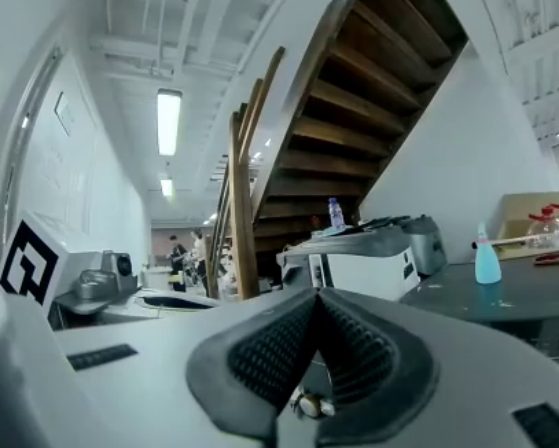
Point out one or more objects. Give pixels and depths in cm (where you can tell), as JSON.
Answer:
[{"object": "wooden staircase", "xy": [352, 85], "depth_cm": 120.9}, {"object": "machine", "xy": [544, 311]}]

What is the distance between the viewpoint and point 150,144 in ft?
9.202

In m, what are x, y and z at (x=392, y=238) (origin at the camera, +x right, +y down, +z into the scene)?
(0.530, 0.086, 0.899)

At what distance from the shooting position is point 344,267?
0.892 metres

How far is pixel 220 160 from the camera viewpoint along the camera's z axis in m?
3.328

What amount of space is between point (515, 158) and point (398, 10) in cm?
149.4

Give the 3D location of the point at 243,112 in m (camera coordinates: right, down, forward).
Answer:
(-0.389, -1.078, 1.858)

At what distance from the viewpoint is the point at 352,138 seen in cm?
155.7

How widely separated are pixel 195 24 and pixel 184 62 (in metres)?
0.297

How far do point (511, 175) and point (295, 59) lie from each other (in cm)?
197.3

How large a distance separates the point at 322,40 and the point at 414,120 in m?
1.316

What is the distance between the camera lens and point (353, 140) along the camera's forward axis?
1567 millimetres

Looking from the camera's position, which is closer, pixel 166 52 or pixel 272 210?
pixel 166 52

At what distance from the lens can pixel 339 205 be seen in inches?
90.55

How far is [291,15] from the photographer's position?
2.823 ft

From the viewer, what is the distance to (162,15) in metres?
0.802

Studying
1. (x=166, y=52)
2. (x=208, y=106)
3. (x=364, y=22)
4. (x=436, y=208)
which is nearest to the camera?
(x=364, y=22)

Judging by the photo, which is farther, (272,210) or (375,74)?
(272,210)
